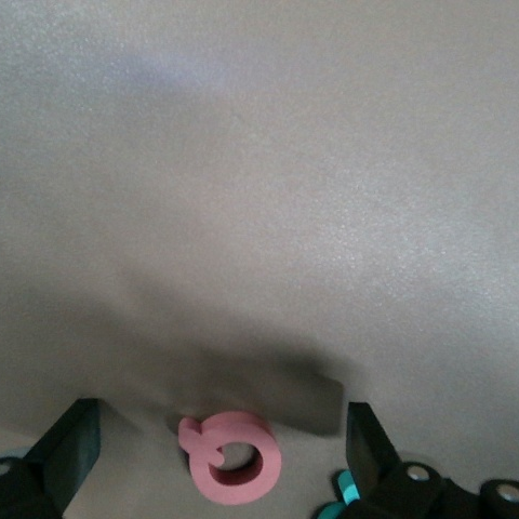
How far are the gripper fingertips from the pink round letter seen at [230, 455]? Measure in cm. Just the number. 1.5
